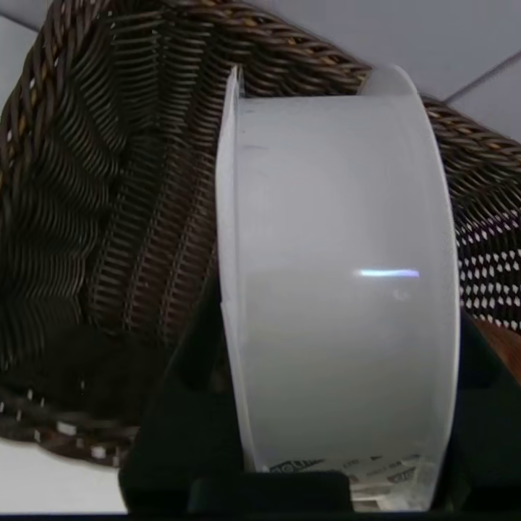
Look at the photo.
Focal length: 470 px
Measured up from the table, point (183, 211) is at 16 millimetres.
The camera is 297 millimetres above the table.
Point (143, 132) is 25 millimetres above the table.
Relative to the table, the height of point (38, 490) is 0 millimetres.
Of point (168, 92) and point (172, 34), point (168, 92) is lower.
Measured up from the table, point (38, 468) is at 0 millimetres.
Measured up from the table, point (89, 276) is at 18 millimetres.
